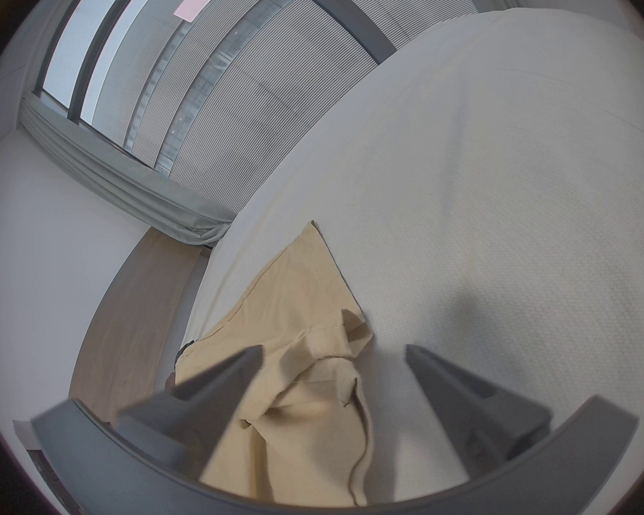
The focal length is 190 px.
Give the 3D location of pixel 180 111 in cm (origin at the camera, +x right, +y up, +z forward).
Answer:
(-76.6, 76.3, 70.9)

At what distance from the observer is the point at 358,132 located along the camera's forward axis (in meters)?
0.313

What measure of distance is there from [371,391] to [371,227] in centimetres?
13.4

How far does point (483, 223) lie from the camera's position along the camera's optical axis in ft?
0.308

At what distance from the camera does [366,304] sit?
5.50 inches

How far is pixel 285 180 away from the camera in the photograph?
0.561 m

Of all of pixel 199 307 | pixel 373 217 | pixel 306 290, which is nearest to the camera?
pixel 373 217

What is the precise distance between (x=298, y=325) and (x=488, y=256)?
16.9 centimetres

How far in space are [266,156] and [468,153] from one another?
1121 millimetres

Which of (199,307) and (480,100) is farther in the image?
(199,307)

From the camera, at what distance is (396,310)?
0.118 meters

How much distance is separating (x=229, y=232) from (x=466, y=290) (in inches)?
44.11

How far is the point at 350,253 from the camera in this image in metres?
0.180

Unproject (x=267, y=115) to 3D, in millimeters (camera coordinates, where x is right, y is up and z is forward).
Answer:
(-308, 764, 861)

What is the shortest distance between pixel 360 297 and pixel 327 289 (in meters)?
0.041

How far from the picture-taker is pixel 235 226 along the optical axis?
3.052 ft

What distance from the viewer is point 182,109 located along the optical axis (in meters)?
0.694

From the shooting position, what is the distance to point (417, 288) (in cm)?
11.3

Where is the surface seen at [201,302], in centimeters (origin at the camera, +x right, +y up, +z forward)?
(-49.8, -18.9, 70.7)

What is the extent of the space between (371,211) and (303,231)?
122 mm

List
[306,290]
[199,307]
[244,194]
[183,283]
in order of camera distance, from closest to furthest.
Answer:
[306,290]
[199,307]
[183,283]
[244,194]

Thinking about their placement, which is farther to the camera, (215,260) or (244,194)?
(244,194)

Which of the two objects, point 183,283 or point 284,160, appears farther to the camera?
point 183,283
